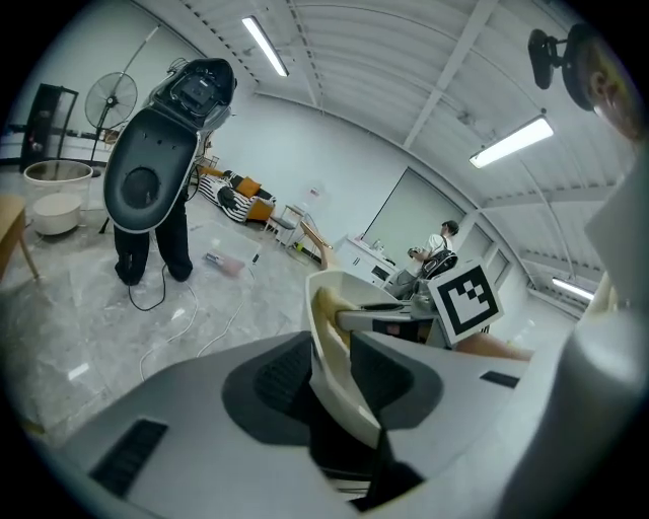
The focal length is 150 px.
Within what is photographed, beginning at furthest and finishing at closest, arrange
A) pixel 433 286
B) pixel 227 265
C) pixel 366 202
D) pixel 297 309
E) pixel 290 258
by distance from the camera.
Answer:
1. pixel 366 202
2. pixel 290 258
3. pixel 297 309
4. pixel 227 265
5. pixel 433 286

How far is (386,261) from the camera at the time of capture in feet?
8.366

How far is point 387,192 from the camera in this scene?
2.627m

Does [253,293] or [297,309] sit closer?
[253,293]

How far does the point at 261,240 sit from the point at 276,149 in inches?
78.64

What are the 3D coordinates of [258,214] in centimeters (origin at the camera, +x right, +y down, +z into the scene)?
(-127.3, -80.2, 260.6)

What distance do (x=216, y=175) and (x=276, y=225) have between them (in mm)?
1925

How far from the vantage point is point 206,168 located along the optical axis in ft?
8.214

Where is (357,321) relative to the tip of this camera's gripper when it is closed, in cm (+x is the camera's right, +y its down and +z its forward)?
(3.0, 2.8, 7.4)

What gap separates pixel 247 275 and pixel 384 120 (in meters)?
3.221

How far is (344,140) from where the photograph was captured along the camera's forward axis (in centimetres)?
251.8

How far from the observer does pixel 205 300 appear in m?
0.895

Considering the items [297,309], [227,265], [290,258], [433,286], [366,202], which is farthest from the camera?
[366,202]

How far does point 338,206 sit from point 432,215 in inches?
73.73

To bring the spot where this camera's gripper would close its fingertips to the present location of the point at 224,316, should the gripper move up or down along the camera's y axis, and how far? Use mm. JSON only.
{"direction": "down", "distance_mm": 351}

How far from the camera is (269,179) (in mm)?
2822

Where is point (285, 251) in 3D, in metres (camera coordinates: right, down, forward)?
(-0.701, -0.103, 2.490)

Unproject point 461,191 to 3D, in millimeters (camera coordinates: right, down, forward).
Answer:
(2510, -1257, 2185)

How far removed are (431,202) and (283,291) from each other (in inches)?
120.44

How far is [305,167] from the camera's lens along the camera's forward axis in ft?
8.856

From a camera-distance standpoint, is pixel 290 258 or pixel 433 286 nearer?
pixel 433 286

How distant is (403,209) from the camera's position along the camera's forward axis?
267.7 cm

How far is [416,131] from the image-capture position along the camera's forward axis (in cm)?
169.2

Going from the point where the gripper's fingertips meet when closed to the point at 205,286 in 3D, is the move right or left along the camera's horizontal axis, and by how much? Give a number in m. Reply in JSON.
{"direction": "left", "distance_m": 0.954}

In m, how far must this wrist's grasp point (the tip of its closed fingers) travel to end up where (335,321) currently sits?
0.106

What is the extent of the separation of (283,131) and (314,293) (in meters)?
3.719

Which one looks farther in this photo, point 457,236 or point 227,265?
point 457,236
